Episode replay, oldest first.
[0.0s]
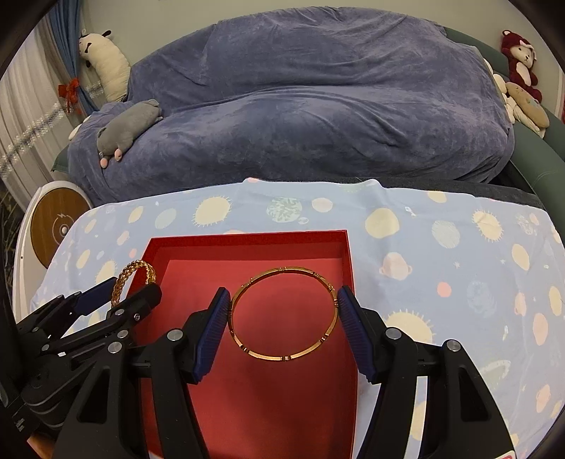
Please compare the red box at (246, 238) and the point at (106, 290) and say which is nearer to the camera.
point at (106, 290)
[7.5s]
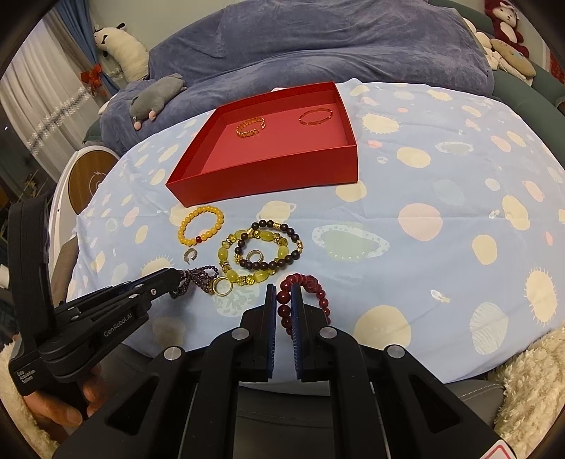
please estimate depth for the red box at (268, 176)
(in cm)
23.6
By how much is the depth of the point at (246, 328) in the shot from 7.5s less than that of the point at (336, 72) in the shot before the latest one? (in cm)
69.2
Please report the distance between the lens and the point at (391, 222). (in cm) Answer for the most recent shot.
19.5
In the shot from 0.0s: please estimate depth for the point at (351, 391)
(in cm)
13.1
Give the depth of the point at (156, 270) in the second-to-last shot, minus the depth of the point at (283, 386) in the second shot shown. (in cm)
11.0
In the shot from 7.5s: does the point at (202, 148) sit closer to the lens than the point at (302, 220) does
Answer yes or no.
No.
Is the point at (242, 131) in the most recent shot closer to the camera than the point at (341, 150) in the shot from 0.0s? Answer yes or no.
Yes.
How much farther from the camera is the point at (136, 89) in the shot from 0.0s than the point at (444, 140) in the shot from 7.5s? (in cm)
73.9
